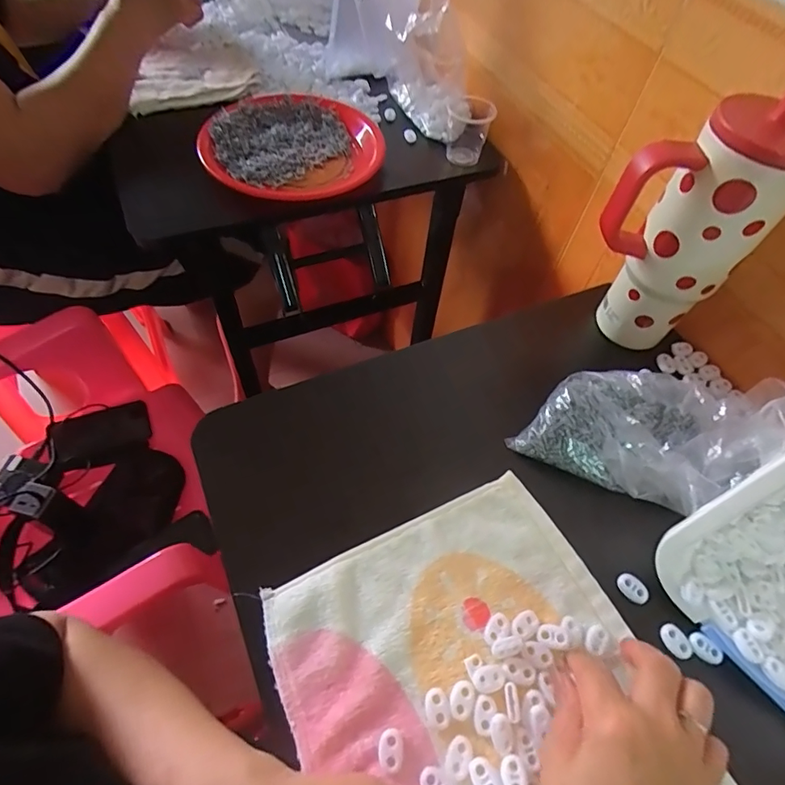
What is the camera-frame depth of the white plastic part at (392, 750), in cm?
29.3
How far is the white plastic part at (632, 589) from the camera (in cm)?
35.8
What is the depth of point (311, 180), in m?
0.609
